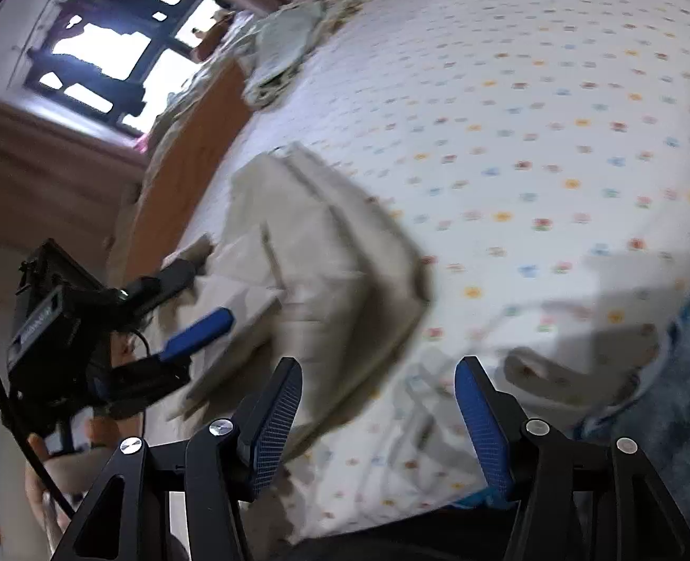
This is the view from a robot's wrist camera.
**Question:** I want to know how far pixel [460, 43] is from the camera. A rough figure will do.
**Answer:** 9 inches

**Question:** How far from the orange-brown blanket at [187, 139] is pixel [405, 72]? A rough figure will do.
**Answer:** 31 inches

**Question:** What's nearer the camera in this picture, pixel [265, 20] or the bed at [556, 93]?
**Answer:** the bed at [556, 93]

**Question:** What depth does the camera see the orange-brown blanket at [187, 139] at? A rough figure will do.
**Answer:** 32 inches

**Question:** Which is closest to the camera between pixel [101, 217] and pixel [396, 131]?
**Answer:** pixel [396, 131]

